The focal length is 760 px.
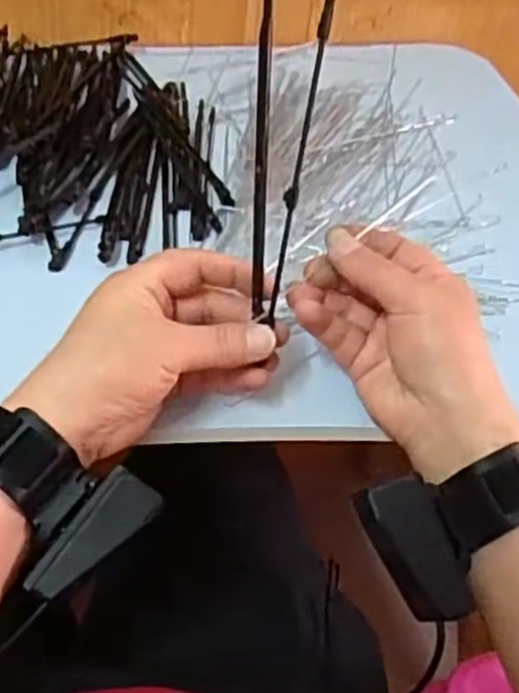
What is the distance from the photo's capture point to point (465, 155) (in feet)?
2.097

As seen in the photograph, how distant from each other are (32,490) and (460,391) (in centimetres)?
20.9

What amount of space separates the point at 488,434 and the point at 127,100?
0.422 m

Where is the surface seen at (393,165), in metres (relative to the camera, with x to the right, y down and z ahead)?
(0.106, -0.142, 0.613)

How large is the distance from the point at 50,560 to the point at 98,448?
5.8 cm

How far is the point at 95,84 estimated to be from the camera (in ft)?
2.140

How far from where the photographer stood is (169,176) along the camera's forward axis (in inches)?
22.53

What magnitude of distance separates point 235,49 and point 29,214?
0.320 metres

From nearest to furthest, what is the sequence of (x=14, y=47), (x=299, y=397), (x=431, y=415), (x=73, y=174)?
(x=431, y=415) → (x=299, y=397) → (x=73, y=174) → (x=14, y=47)

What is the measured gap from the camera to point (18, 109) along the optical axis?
589 mm

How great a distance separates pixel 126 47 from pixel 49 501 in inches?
19.32

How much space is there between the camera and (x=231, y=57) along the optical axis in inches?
28.46

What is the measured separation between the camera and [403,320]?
0.386 m

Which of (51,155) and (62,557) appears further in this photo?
(51,155)

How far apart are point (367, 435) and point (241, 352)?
3.92 inches

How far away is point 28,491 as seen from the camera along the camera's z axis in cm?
33.6

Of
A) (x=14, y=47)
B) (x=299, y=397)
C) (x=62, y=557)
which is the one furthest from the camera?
(x=14, y=47)

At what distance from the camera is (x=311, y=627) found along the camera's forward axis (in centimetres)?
48.1

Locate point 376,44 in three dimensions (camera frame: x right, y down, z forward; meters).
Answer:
(0.115, -0.297, 0.775)

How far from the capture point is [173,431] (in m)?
0.412

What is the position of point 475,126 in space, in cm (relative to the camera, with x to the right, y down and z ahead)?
(18.4, -18.7, 66.7)

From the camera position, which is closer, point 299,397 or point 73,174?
point 299,397

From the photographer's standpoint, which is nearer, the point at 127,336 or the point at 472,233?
the point at 127,336
